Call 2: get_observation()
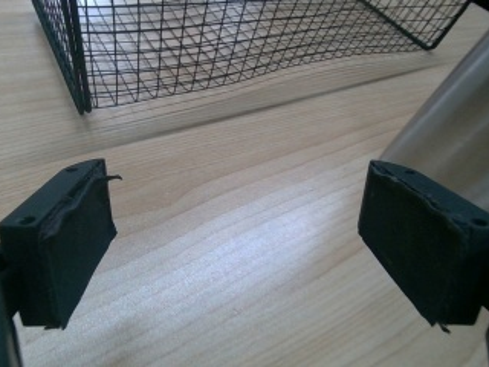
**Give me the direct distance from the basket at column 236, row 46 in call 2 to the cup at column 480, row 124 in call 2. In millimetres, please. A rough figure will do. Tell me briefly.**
It's about 193mm.

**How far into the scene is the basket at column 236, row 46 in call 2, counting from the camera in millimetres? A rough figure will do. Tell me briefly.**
Somewhere near 289mm.

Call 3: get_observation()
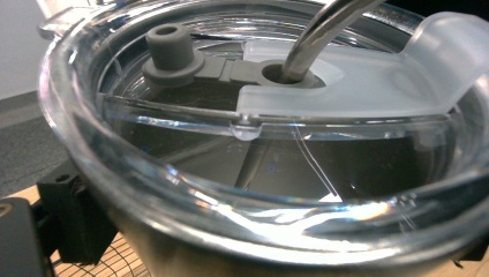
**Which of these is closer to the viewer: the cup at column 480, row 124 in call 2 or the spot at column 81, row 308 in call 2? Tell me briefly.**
The spot at column 81, row 308 in call 2 is closer to the camera.

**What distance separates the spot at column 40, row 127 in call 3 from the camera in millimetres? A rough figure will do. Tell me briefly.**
1221mm or so.

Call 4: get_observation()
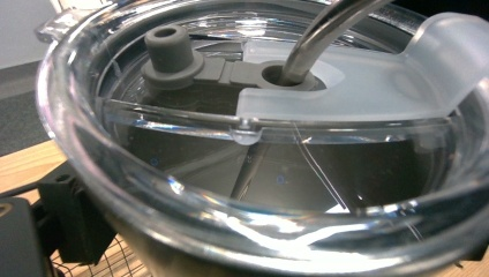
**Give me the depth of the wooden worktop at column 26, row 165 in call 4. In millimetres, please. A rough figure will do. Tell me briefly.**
I'd estimate 269mm.

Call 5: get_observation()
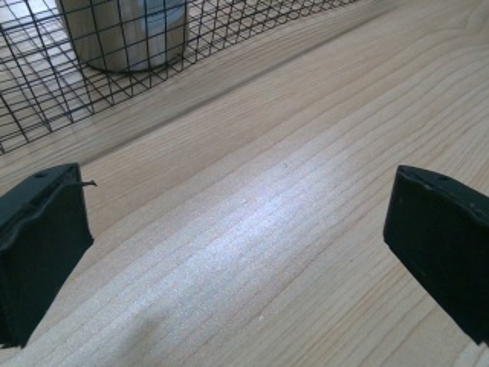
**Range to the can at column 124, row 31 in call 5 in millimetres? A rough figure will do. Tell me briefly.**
Close to 193mm.

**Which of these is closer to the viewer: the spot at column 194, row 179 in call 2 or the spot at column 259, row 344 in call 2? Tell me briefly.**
I'd say the spot at column 259, row 344 in call 2.

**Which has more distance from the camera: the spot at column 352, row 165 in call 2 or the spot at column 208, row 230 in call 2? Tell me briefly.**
the spot at column 352, row 165 in call 2

